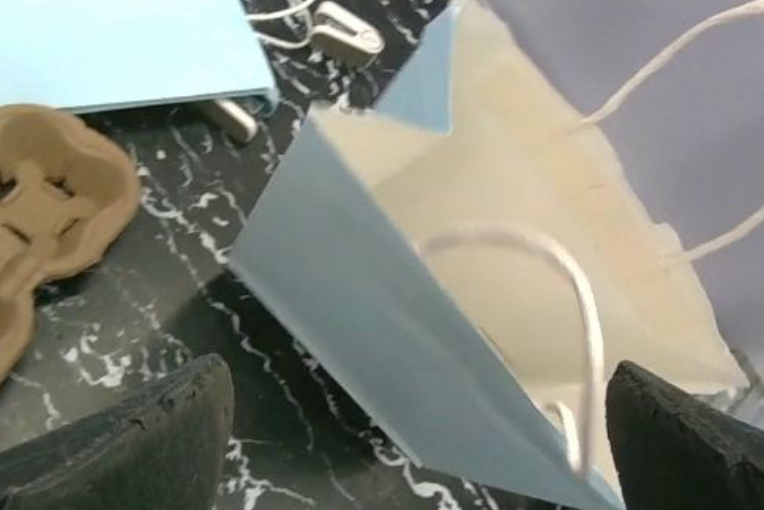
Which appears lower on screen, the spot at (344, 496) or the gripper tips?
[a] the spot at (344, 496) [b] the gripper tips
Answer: a
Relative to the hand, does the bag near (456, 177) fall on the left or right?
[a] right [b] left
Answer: a
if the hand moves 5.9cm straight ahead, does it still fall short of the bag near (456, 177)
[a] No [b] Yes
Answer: b
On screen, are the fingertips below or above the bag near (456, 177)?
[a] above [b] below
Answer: b
